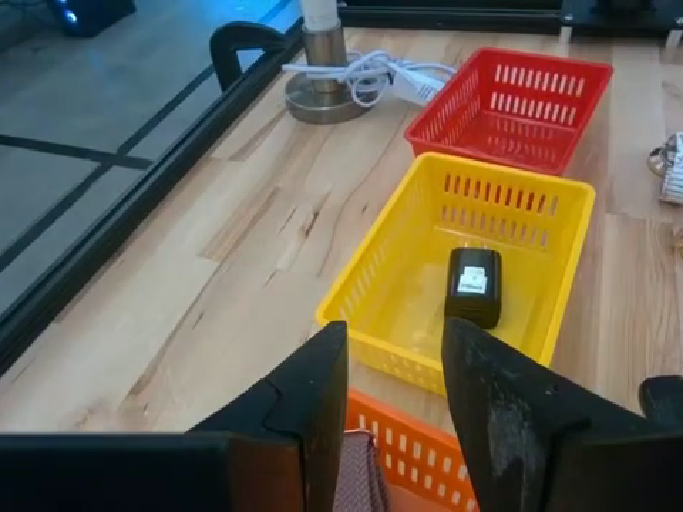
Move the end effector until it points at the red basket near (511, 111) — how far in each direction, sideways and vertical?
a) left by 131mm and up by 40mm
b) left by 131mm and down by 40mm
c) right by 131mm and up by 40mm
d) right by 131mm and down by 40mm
c
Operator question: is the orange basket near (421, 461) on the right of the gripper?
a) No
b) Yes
b
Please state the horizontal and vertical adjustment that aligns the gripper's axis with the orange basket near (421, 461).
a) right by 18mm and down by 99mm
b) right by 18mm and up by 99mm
a
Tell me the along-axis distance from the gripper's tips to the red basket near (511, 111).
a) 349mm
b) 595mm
a
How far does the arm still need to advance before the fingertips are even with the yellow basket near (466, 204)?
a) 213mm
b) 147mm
a
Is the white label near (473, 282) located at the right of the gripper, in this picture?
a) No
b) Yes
b
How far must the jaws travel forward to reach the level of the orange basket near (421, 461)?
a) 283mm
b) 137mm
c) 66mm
c
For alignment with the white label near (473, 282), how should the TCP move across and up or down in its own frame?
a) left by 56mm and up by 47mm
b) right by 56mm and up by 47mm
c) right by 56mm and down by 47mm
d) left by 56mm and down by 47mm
c
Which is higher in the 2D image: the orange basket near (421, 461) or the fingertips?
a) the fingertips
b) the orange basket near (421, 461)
a
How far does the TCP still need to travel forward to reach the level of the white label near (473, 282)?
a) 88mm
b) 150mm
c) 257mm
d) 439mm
b
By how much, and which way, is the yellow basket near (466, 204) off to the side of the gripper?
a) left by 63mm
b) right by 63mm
b
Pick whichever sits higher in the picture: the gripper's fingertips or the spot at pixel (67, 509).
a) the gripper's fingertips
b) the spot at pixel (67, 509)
a
